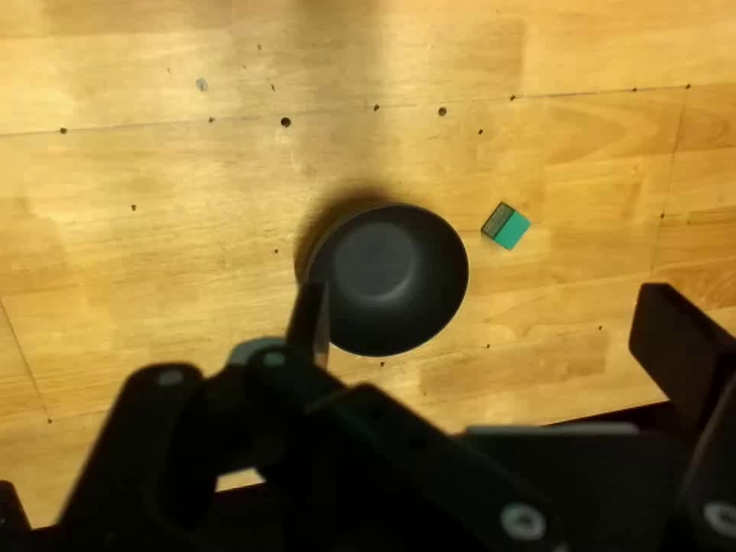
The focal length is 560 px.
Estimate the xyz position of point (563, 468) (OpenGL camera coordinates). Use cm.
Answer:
(3.0, -3.0, -8.6)

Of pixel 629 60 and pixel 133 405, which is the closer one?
pixel 133 405

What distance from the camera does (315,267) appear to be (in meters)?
0.599

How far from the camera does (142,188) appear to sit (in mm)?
565

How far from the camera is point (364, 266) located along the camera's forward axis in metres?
0.648

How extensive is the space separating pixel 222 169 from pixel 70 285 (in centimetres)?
19.8

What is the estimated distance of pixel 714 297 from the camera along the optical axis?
0.774 metres

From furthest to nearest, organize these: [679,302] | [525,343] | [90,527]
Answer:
[525,343], [679,302], [90,527]

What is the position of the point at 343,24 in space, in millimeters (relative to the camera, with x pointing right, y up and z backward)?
(-24, 243, -547)

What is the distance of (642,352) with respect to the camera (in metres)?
0.156

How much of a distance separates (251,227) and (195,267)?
0.241 feet

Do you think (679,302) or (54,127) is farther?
(54,127)

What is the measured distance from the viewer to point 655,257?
0.729 metres

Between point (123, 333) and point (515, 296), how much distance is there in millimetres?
462

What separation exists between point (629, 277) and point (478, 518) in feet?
2.437

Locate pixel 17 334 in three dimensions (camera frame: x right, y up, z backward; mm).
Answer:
(-363, -61, -593)

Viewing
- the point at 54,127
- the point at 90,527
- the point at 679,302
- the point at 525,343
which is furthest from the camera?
the point at 525,343

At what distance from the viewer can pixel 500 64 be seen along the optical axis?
594mm

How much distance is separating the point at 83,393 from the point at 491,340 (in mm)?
485

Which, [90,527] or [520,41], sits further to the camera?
[520,41]

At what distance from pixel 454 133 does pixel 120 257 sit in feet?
1.228

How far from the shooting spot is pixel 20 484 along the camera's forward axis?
658 mm

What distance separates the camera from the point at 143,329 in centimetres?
61.9
